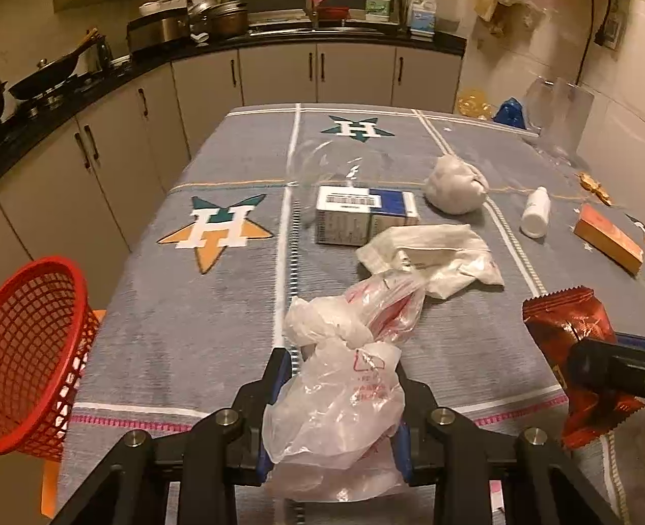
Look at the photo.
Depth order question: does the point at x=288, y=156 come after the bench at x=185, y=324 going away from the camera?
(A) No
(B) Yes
(B) Yes
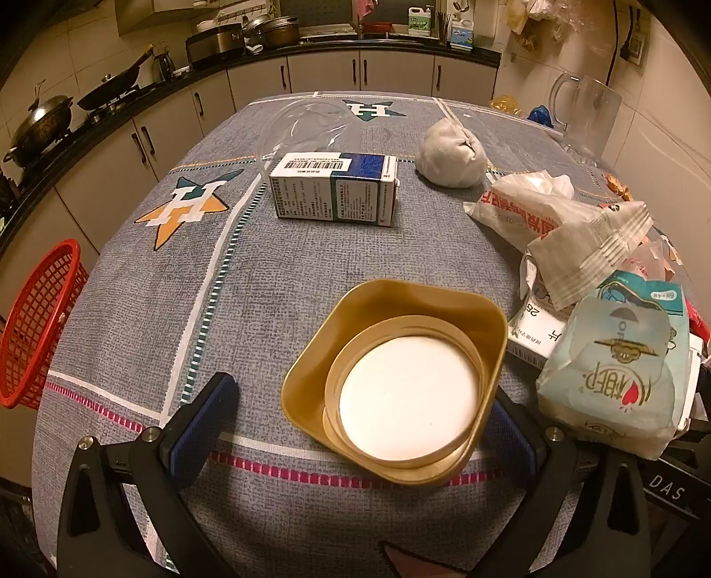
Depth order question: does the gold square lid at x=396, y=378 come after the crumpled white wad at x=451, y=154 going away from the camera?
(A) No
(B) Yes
(A) No
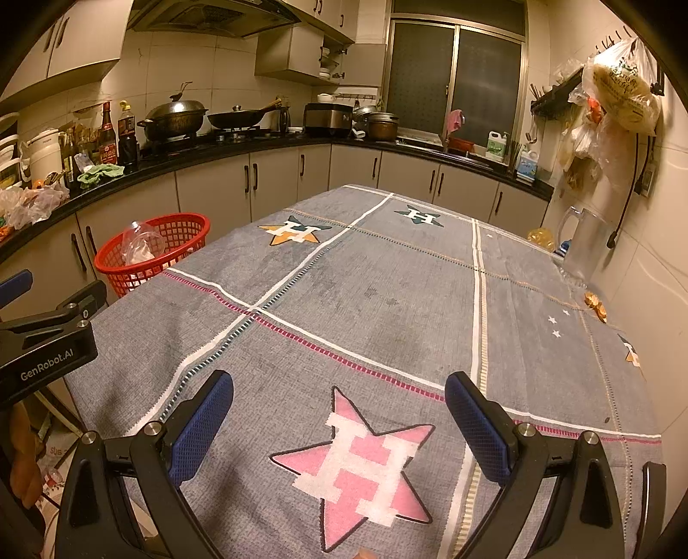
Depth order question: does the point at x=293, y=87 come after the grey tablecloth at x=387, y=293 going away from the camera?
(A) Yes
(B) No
(A) Yes
